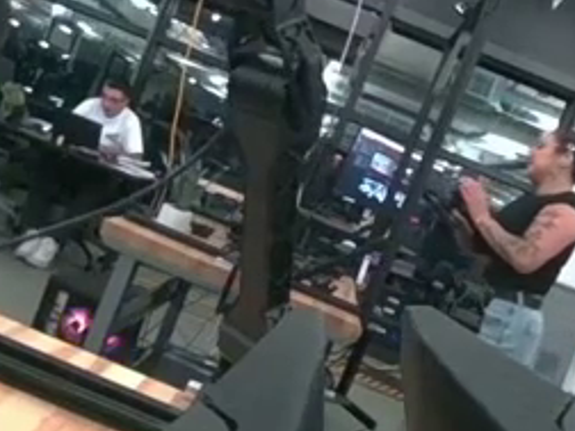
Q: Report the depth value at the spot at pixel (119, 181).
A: Roughly 441.5 cm.
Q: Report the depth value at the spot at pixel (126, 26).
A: Roughly 457.3 cm.
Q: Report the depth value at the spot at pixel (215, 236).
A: Roughly 238.7 cm.
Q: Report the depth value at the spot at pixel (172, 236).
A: Roughly 216.8 cm.
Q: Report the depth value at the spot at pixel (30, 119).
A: Roughly 438.8 cm.
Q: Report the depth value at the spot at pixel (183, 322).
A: Roughly 326.1 cm.
